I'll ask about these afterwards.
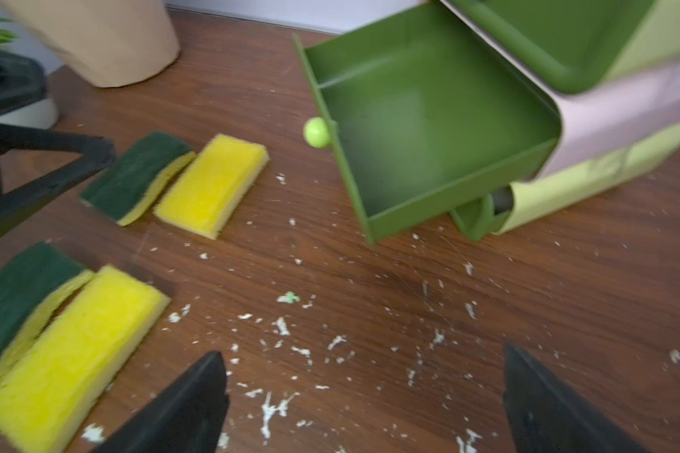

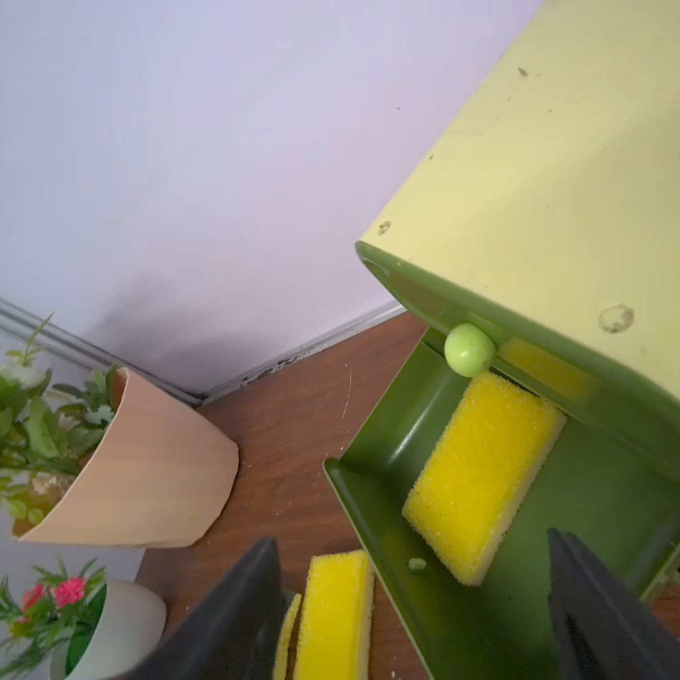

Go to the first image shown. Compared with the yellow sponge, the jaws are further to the right in the image.
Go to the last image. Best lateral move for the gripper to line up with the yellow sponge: right.
